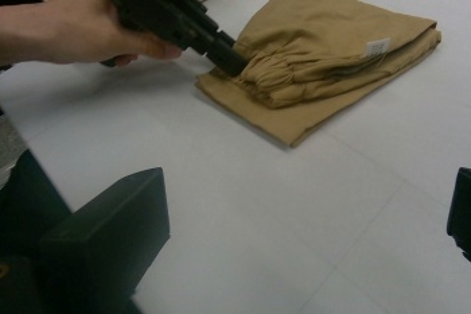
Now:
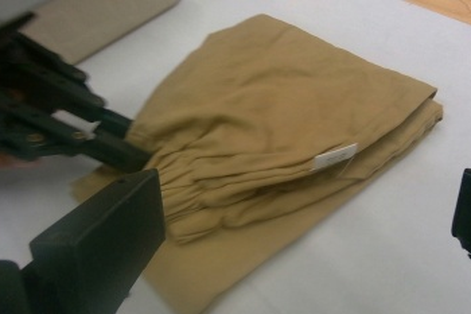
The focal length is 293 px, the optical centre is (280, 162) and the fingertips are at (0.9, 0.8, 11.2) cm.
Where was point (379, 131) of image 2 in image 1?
[401, 41]
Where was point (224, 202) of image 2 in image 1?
[307, 77]
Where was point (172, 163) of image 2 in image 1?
[269, 59]
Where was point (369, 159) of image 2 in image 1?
[394, 60]
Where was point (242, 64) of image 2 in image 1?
[305, 7]
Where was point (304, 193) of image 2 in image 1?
[355, 79]
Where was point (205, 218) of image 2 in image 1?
[294, 89]
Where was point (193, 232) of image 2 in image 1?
[285, 98]
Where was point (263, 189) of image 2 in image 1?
[330, 72]
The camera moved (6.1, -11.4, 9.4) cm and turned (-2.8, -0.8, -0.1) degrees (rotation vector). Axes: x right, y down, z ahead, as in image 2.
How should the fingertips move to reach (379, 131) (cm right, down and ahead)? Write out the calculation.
In image 1: (401, 41)
Lens distortion: small
Without the rotation = (401, 41) rotated by (2.8, 0.8, 0.1) degrees = (409, 23)
Shift in y = 23 - 131 = -108 px
Pixels from centre = 23 - 162 = -139 px
Depth = (focal length * move down - pixels from centre * move ahead) / shift = (293 * (-11.4) - (-139) * 9.4) / (-108) = (-3340.2 - (-1306.6)) / (-108) = -2033.6 / (-108) = 18.8 cm
Right of the camera = (x - centre x) * depth / focal length = (379 - 280) * 18.8 / 293 = 6.4 cm
Down from the camera = (y - centre y) * depth / focal length = (131 - 162) * 18.8 / 293 = -2.0 cm
Offset = (right, down, depth) - fingertips = (6.4, -2.0, 18.8) - (0.9, 0.8, 11.2) = (5.5, -2.8, 7.6) cm
Would closing now pinch that exact spot? no
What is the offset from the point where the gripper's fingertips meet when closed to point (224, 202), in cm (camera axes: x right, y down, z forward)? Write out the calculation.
In image 1: (307, 77)
Lens distortion: small
Without the rotation = (307, 77) rotated by (2.8, 0.8, 0.1) degrees = (312, 61)
Shift in y = 61 - 202 = -141 px
Pixels from centre = 61 - 162 = -101 px
Depth = (focal length * move down - pixels from centre * move ahead) / shift = (293 * (-11.4) - (-101) * 9.4) / (-141) = (-3340.2 - (-949.4)) / (-141) = -2390.8 / (-141) = 17.0 cm
Right of the camera = (x - centre x) * depth / focal length = (224 - 280) * 17.0 / 293 = -3.2 cm
Down from the camera = (y - centre y) * depth / focal length = (202 - 162) * 17.0 / 293 = 2.3 cm
Offset = (right, down, depth) - fingertips = (-3.2, 2.3, 17.0) - (0.9, 0.8, 11.2) = (-4.1, 1.5, 5.8) cm
Would closing now pinch that exact spot? no
